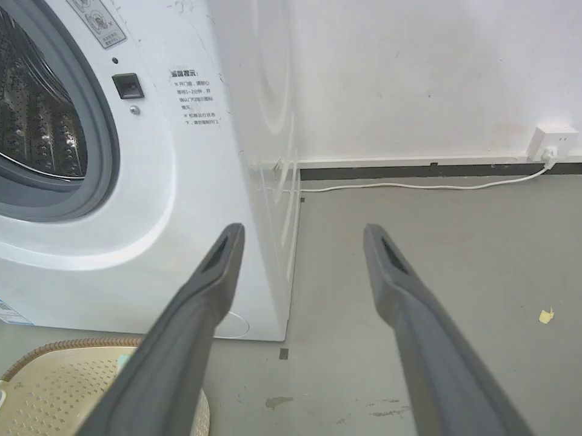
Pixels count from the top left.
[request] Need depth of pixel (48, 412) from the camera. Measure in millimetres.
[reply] I'd estimate 463mm.
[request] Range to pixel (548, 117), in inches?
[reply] Roughly 29.0in.
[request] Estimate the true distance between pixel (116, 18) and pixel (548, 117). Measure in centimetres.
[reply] About 96.3cm apart.
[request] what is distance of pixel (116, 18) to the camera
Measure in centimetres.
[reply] 23.0cm or so.
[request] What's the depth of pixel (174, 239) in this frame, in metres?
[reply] 0.371m or so.
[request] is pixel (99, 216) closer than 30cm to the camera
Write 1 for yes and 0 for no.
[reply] 0
